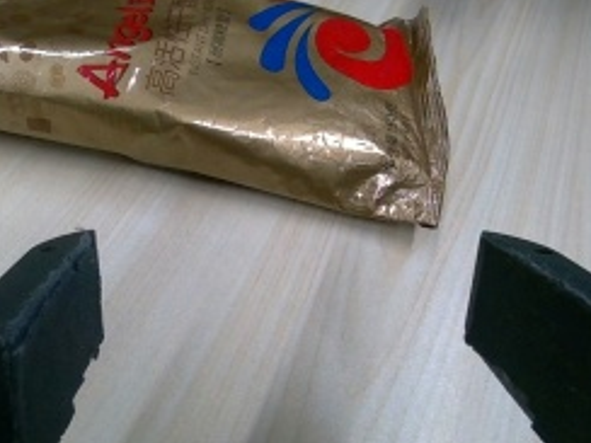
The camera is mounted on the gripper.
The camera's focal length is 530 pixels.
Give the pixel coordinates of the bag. (127, 73)
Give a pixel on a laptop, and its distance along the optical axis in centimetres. I don't see any laptop in this image.
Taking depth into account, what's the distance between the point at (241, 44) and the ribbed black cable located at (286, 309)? I can't answer that: there isn't a ribbed black cable in the photo.
